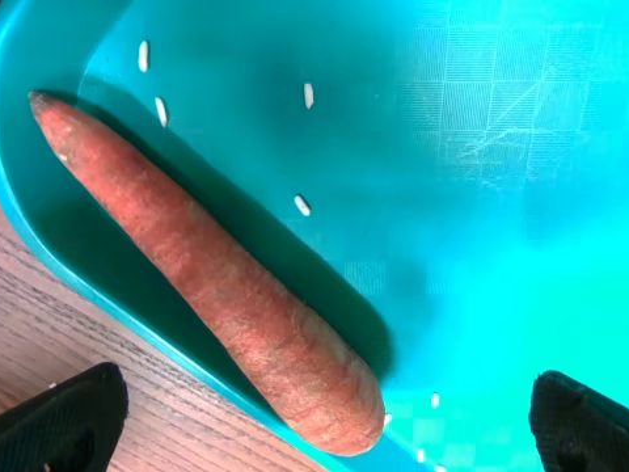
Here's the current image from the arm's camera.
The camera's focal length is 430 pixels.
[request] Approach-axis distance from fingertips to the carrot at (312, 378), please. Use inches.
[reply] The carrot at (312, 378) is 0.7 inches ahead.
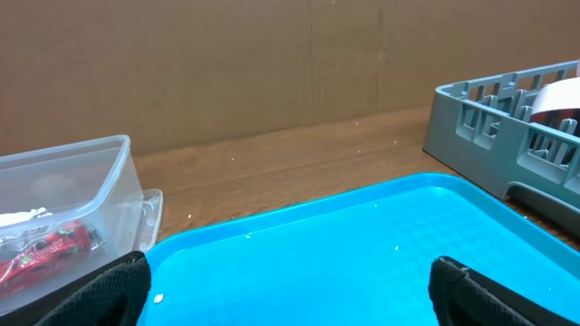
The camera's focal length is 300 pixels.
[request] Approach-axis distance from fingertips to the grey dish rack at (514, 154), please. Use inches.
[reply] The grey dish rack at (514, 154) is 9.6 inches ahead.
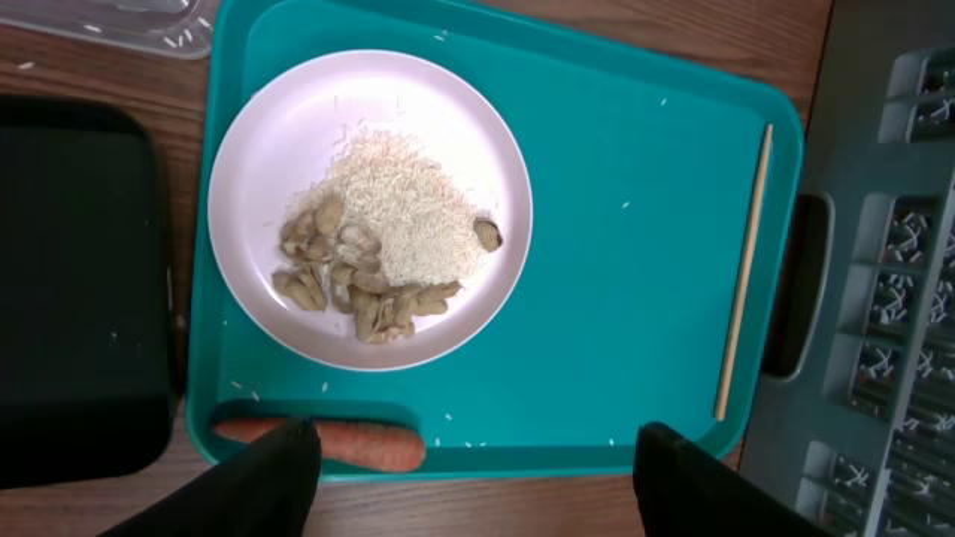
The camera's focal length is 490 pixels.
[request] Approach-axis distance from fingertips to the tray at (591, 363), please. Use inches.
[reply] The tray at (591, 363) is 8.8 inches ahead.
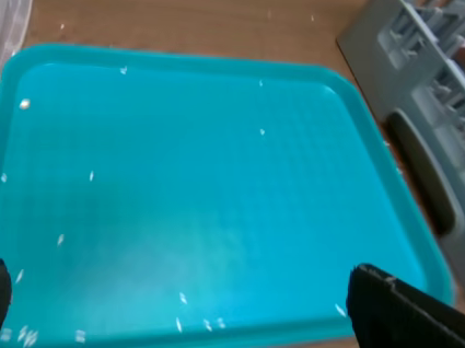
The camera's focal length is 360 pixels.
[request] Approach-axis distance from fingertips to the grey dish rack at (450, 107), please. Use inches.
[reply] The grey dish rack at (450, 107) is 10.9 inches ahead.
